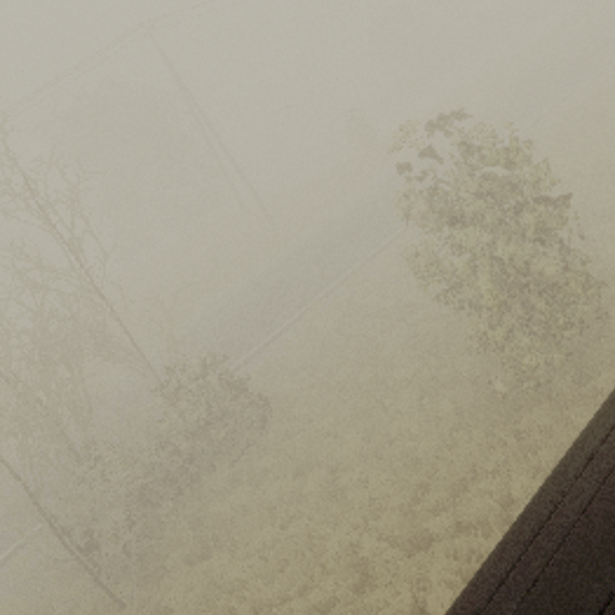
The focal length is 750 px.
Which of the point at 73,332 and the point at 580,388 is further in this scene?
the point at 73,332

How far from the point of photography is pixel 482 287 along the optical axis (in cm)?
1252

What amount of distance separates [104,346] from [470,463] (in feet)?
32.6

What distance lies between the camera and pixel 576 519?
4.33 metres

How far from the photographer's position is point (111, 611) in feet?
58.7

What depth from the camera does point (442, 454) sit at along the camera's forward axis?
591 inches

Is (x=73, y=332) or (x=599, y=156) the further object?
(x=599, y=156)

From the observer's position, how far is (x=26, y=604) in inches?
764

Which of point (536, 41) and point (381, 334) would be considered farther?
point (536, 41)

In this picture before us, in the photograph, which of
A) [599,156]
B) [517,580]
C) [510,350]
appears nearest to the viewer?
[517,580]

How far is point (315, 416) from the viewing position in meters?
19.7

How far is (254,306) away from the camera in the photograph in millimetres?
29582

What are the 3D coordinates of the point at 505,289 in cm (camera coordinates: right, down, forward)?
(397, -36, 1467)

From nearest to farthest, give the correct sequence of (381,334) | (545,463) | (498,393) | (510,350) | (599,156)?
1. (545,463)
2. (510,350)
3. (498,393)
4. (381,334)
5. (599,156)

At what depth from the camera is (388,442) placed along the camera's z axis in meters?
17.2

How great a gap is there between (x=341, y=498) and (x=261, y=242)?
902 inches

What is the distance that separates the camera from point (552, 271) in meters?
12.2

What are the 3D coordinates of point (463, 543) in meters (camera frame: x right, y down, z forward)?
(2.64, 3.79, 12.86)

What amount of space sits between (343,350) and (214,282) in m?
15.4

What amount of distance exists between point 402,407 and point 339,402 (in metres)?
2.81
